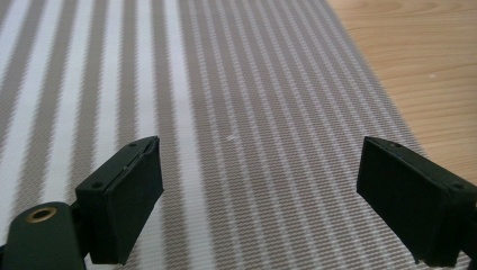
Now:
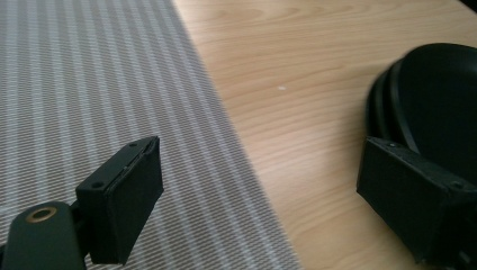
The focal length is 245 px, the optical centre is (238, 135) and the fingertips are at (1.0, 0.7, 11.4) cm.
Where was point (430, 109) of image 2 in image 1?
out of view
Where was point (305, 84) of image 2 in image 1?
[454, 75]
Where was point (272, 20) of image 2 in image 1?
[412, 13]
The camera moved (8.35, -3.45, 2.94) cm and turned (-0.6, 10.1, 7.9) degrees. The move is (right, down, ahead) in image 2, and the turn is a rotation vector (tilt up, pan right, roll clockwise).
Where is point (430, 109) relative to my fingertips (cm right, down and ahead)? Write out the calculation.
Match in image 1: out of view, so can't triangulate
Depth by eye: about 19.3 cm
Right of the camera: about 15.3 cm
Down from the camera: about -2.0 cm
From the fingertips = (right, down, depth) - fingertips = (15.3, -2.0, 19.3) - (1.0, 0.7, 11.4) = (14.3, -2.7, 7.9) cm
Between the fingers? no
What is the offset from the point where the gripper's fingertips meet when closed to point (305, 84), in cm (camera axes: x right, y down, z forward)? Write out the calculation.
Match in image 1: (454, 75)
Lens distortion: small
Without the rotation = (454, 75) rotated by (0.6, -10.1, -7.9) degrees = (379, 57)
Shift in x = 379 - 305 = 74 px
Pixels from centre = 379 - 238 = 141 px
Depth = (focal length * move right - pixels from centre * move ahead) / shift = (245 * 8.35 - 141 * 2.94) / 74 = (2045.75 - 414.54) / 74 = 1631.21 / 74 = 22.0 cm
Right of the camera = (x - centre x) * depth / focal length = (305 - 238) * 22.0 / 245 = 6.0 cm
Down from the camera = (y - centre y) * depth / focal length = (84 - 135) * 22.0 / 245 = -4.6 cm
From the fingertips = (right, down, depth) - fingertips = (6.0, -4.6, 22.0) - (1.0, 0.7, 11.4) = (5.0, -5.3, 10.6) cm
Between the fingers? no
